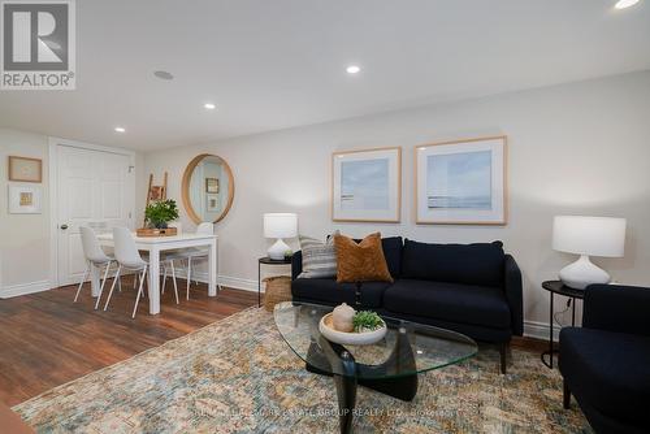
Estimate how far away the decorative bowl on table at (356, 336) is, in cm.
155.1
